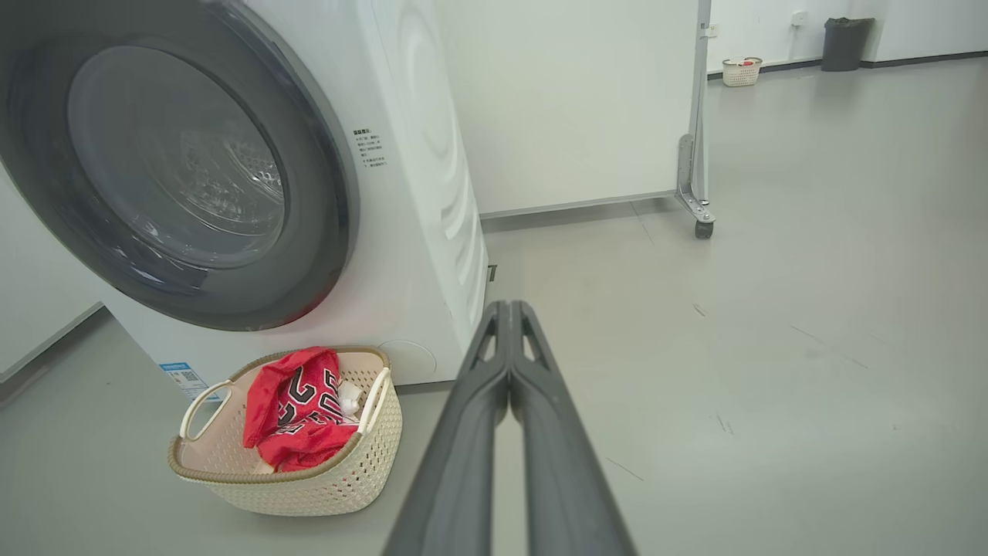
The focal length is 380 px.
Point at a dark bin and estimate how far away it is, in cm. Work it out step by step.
Position in the image: (845, 37)
Opposite edges: (824, 43), (863, 46)
Apparent size = √((863 − 824)² + (46 − 43)²) = 39 px
Actual size ≈ 23.4 cm
Distance = focal length × actual size ÷ apparent size = 380 × 23.4 ÷ 39 = 228.0 cm
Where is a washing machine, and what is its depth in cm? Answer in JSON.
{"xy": [235, 161], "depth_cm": 49.3}
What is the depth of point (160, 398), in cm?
88.9
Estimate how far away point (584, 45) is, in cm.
83.5
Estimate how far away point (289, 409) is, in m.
0.573
